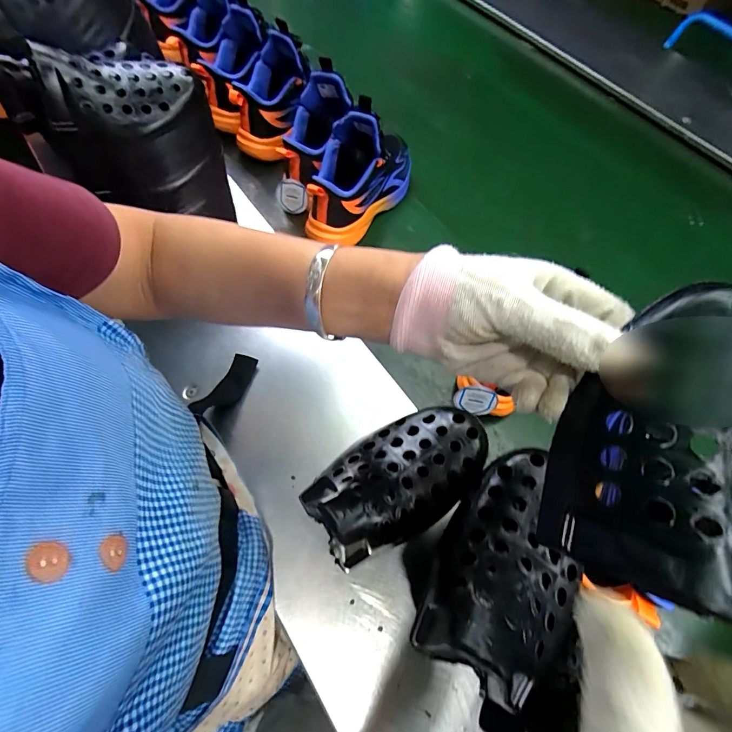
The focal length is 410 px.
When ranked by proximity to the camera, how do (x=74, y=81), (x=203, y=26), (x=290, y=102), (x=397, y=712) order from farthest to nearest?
(x=203, y=26)
(x=290, y=102)
(x=74, y=81)
(x=397, y=712)

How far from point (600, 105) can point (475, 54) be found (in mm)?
299

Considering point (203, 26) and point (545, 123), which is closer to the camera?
point (203, 26)

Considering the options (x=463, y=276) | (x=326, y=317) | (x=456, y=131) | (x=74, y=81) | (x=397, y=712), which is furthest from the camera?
(x=456, y=131)

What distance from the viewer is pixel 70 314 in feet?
0.757

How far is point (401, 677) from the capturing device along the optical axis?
359 millimetres

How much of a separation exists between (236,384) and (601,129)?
935mm

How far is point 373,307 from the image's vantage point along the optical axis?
9.02 inches

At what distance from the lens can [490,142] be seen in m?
1.003

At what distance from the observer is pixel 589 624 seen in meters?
0.125

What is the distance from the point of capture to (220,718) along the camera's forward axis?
1.167 feet

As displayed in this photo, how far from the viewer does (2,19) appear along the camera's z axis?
0.452 m

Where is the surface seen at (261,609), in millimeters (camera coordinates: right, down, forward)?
(-95, 222, 370)

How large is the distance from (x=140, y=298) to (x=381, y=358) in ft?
0.939

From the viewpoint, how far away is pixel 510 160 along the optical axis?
1.015 metres

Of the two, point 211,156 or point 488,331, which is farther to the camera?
point 211,156

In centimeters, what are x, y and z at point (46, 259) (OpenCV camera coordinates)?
(-17.6, -5.9, 22.3)

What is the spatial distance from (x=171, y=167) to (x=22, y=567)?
1.440ft

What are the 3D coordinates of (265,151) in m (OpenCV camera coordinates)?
(-0.166, -0.356, 0.672)

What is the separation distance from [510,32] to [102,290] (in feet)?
3.777

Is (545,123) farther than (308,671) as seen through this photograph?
Yes

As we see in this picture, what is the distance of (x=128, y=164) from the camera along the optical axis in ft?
1.482

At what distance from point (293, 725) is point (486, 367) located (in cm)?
63.1
